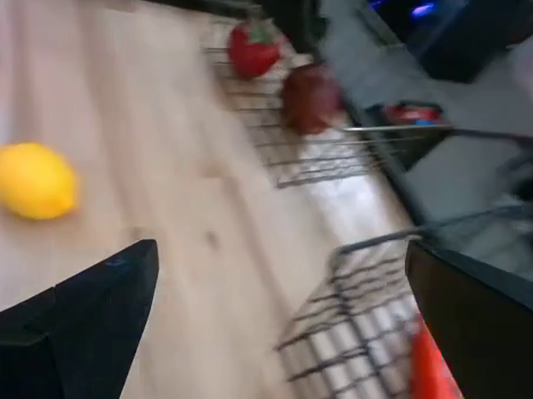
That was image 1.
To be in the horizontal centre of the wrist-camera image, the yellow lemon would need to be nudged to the right.
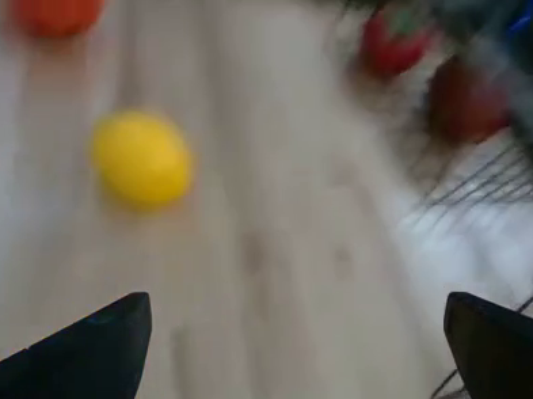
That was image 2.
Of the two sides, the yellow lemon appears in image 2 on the left.
